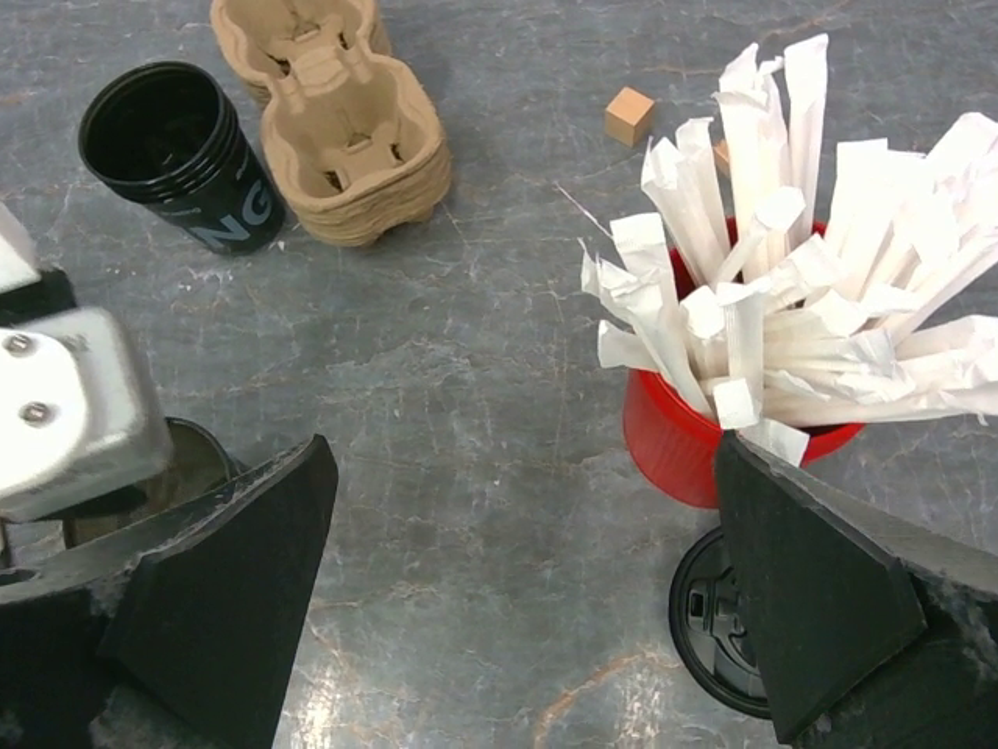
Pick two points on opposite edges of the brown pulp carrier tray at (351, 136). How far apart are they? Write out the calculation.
Real size ≈ 10.2 cm
Edges: (260, 134), (412, 73)
Size in the image = √((412 − 260)² + (134 − 73)²) = 164 px
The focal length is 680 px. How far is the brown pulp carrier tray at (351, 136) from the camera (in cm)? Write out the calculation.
Depth = focal length × real size / size in the image = 680 × 10.2 / 164 = 42.3 cm
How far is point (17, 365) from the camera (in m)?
0.15
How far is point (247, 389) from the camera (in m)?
0.45
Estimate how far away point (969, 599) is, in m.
0.07
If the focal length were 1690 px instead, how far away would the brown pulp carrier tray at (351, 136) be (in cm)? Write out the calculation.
Depth = focal length × real size / size in the image = 1690 × 10.2 / 164 = 105.1 cm
